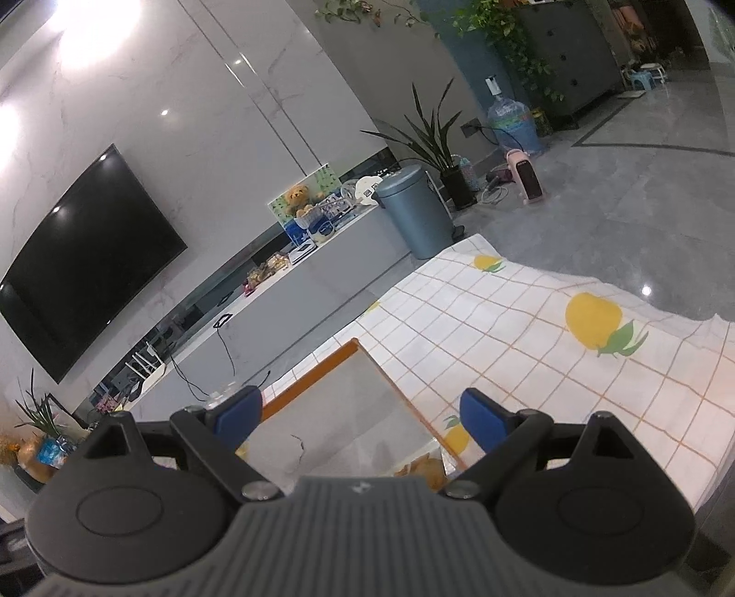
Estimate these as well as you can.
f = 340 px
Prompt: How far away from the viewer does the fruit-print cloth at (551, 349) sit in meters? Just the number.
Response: 0.32

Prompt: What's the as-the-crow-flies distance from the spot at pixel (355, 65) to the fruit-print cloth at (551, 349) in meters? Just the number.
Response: 1.85

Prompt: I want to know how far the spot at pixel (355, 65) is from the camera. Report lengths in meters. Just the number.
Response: 1.54

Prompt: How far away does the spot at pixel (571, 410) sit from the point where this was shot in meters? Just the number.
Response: 0.26

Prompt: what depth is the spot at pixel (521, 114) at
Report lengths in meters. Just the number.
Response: 1.66

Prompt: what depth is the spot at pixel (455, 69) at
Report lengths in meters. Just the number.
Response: 1.71

